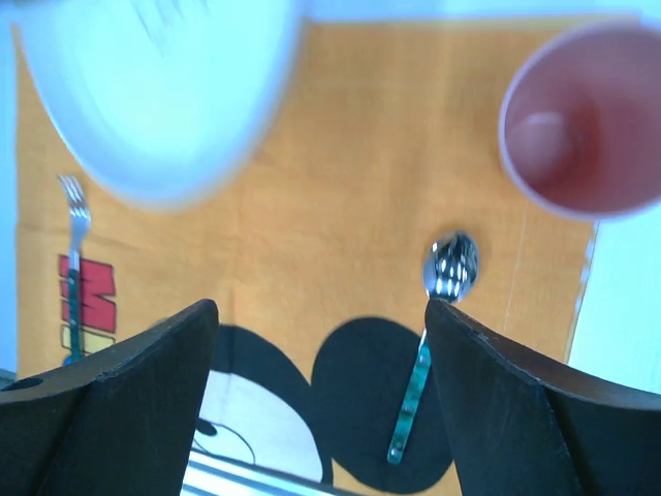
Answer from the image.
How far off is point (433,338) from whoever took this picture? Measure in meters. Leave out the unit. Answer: 0.140
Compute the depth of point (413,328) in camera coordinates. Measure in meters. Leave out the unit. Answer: 0.341
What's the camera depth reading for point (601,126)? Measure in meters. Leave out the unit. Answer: 0.265
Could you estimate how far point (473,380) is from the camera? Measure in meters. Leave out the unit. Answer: 0.102
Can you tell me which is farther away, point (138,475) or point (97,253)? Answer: point (97,253)
